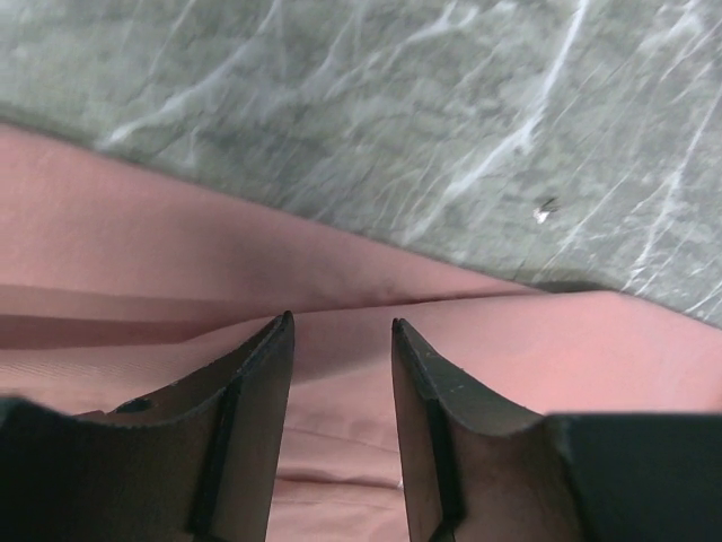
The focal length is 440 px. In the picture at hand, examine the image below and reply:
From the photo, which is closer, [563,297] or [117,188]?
[117,188]

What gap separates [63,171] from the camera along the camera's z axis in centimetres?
11.2

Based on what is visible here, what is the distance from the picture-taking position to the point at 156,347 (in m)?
0.143

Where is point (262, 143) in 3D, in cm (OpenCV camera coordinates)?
(-2.9, -3.9, 13.3)

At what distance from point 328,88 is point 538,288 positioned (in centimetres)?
14.5

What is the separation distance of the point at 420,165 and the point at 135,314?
0.108 metres

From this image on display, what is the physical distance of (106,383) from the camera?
0.140 meters

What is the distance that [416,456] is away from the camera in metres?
0.084

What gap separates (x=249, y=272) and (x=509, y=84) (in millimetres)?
115

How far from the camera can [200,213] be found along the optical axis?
5.17 inches

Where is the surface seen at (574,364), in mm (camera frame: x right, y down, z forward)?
(127, 53, 259)

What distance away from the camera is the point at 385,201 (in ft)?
0.526

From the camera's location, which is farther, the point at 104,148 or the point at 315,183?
the point at 315,183

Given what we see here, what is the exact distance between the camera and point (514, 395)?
0.815ft

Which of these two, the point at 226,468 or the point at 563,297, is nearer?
the point at 226,468

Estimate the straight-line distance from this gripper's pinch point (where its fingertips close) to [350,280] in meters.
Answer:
0.022

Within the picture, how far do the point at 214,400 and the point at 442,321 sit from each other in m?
0.131

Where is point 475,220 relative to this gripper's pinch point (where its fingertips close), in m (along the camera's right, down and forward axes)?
(0.054, -0.040, 0.033)

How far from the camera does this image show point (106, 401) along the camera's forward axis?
0.474ft

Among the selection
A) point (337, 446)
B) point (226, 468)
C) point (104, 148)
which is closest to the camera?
point (226, 468)

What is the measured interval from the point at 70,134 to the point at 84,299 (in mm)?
47

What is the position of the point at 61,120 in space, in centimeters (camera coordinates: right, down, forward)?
(-7.5, -3.9, 11.0)

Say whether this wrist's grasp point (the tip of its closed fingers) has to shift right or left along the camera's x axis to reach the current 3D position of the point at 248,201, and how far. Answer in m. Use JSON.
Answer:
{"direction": "left", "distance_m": 0.029}

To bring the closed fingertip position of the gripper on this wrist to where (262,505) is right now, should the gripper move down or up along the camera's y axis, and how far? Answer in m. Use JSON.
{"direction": "down", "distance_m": 0.039}

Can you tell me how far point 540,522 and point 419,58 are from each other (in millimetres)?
138

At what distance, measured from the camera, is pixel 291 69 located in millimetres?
127

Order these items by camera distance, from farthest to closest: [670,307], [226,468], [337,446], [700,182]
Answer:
[670,307] > [700,182] > [337,446] > [226,468]
